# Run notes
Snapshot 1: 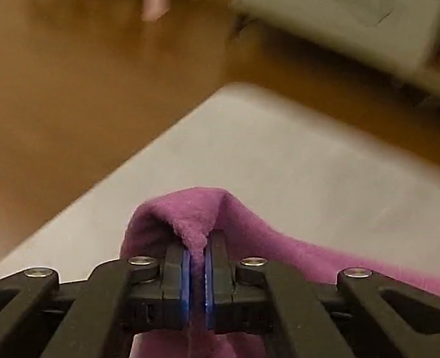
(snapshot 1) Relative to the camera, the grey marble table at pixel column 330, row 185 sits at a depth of 0.355 meters.
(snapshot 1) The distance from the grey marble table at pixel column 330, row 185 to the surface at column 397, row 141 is 1.017 meters.
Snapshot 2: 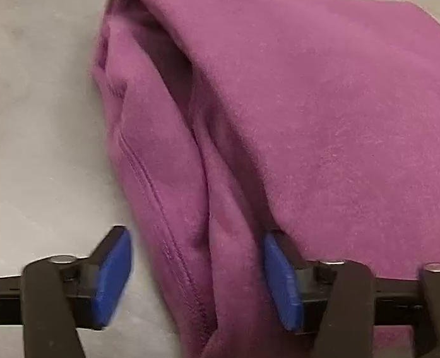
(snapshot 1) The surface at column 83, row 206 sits 0.296 meters from the camera.
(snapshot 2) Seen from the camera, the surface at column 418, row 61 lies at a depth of 0.233 meters.
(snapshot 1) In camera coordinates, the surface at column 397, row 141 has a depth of 1.277 meters.
